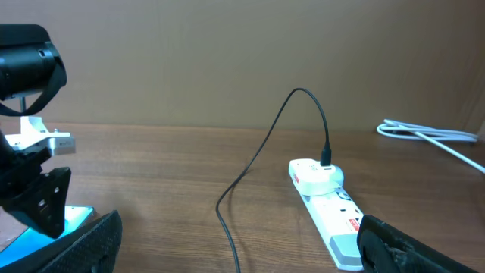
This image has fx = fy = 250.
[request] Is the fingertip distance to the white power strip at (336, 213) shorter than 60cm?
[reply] Yep
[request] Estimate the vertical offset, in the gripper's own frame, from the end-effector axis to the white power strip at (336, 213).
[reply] 15.9cm down
